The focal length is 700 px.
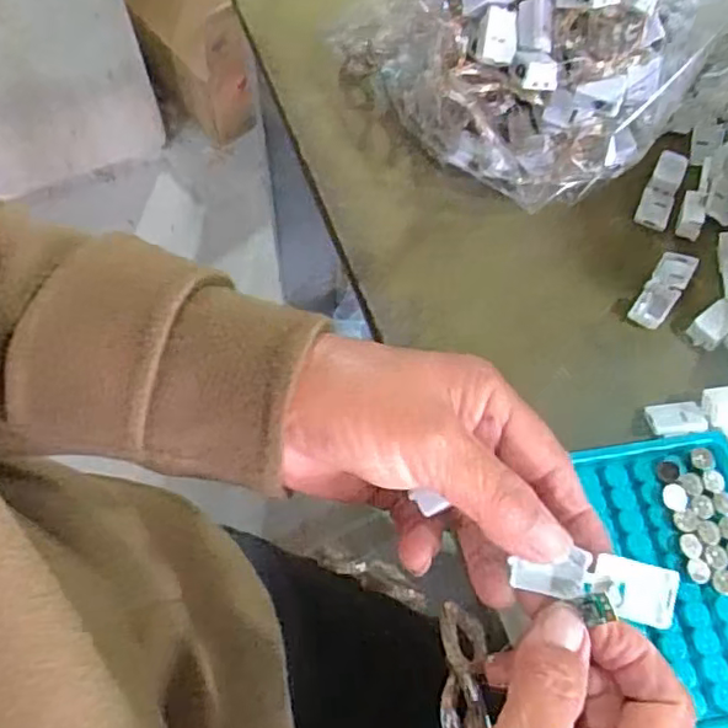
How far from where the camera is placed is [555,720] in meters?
0.208

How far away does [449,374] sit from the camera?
253 millimetres

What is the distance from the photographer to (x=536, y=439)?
25.4cm

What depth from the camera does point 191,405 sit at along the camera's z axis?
24.5 centimetres

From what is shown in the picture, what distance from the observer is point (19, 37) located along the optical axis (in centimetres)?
101.8

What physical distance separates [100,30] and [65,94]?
11.8 cm

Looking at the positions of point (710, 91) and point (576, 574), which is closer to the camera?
point (576, 574)

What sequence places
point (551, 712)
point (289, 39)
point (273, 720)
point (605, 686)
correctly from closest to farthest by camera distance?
point (551, 712) → point (605, 686) → point (273, 720) → point (289, 39)

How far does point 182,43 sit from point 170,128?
0.156 meters

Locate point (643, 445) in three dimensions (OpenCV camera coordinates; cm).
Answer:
(14.0, 4.1, 35.1)

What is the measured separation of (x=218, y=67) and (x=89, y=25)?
0.224m

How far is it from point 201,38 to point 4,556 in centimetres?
116.2

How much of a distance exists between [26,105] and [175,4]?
302mm

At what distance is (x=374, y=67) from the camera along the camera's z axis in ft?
1.485

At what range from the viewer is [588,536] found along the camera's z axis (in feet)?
0.806

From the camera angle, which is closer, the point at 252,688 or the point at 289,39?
the point at 252,688

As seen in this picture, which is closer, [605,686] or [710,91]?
[605,686]

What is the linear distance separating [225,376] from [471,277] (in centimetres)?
20.5

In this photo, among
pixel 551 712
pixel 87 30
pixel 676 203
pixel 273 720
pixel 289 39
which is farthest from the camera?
pixel 87 30

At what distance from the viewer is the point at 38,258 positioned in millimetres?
261

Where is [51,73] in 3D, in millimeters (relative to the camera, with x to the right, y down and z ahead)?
(-480, -446, 1076)

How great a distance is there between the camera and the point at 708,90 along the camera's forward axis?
45.5cm

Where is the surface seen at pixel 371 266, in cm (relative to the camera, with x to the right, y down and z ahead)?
(0.5, -5.7, 40.6)
